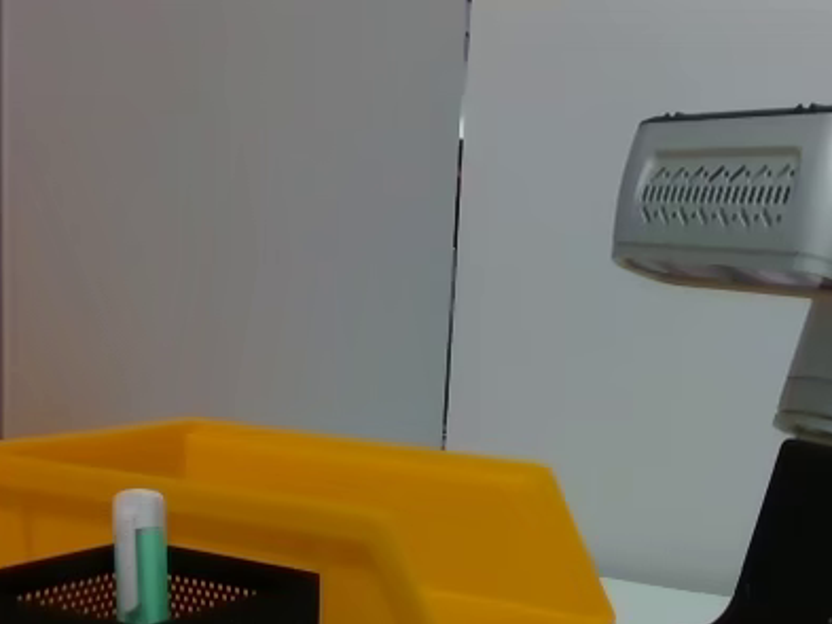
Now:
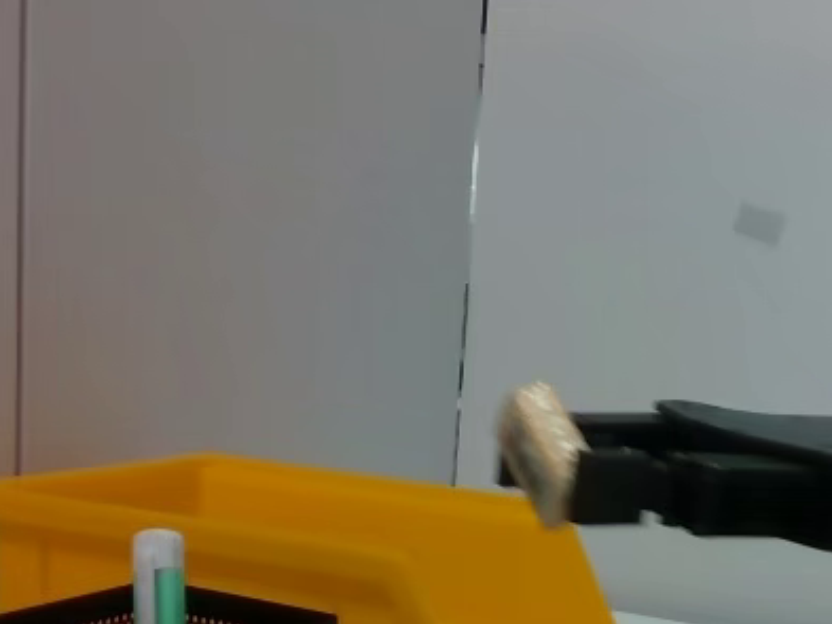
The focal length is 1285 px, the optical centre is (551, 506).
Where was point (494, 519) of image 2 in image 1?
[482, 481]
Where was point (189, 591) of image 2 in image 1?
[171, 550]
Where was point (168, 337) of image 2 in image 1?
[152, 301]
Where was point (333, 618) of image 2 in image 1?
[316, 577]
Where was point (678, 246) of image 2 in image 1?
hidden
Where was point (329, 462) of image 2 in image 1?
[317, 428]
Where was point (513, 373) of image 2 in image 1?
[502, 339]
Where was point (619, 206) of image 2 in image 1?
[608, 170]
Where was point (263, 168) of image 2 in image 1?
[247, 130]
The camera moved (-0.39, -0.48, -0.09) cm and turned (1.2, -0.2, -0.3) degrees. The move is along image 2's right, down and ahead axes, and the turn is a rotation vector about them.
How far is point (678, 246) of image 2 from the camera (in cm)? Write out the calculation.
Same point in image 1: hidden, so can't triangulate
Depth ~ 84.8 cm
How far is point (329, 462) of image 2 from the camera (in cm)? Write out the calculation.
Same point in image 1: (317, 428)
Lens distortion: small
Corrected for the turn = (317, 428) rotated by (-1.2, 0.2, 0.3) degrees = (322, 454)
Parallax in y = 454 - 462 = -8 px, too small to triangulate
Depth ~ 76.1 cm
